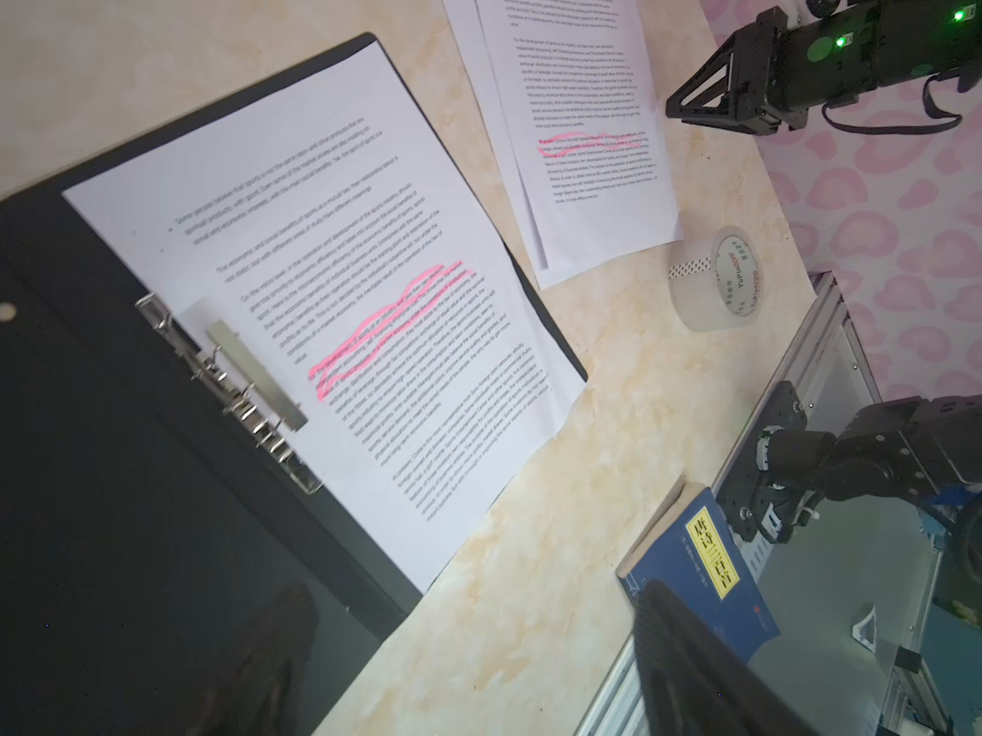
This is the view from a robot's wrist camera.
If the photo is cropped starting at the lower edge, would the metal spine clip be removed before the blue book?
Answer:
no
If only the metal spine clip can be moved, which way, right or left, should it go in the camera image to line up with the gripper?
Answer:
right
From the camera's view, is the claim 'the blue book is not right of the black folder' mistaken?
Answer:
yes
Going left to right through the image, is the black folder the first of the blue book and the black folder you would count?
Answer:
yes
A hand reaching in from which edge of the photo is more likely to knock the tape roll, left or right?
Answer:
right
Which side edge of the image, left or right, would the tape roll reach first if pushed sideways along the shortest route out?
Answer:
right
